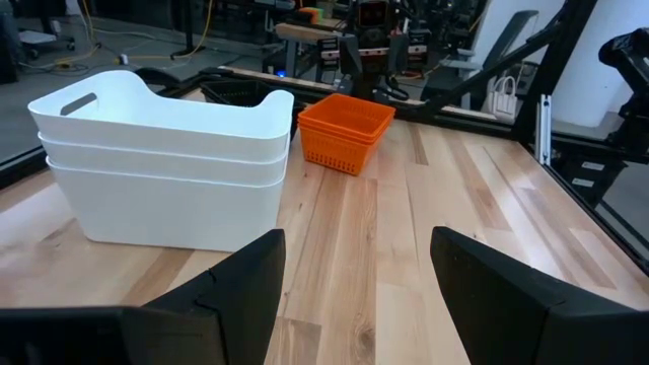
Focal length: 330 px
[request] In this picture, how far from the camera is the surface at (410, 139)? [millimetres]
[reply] about 654 millimetres
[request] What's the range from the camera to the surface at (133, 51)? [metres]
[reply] about 4.005 metres
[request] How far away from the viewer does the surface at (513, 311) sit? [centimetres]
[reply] about 6.6 centimetres
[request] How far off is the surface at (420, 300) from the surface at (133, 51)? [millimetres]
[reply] about 4792 millimetres
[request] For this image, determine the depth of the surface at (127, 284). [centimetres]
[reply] about 27.2 centimetres
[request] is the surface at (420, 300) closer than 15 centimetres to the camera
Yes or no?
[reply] no
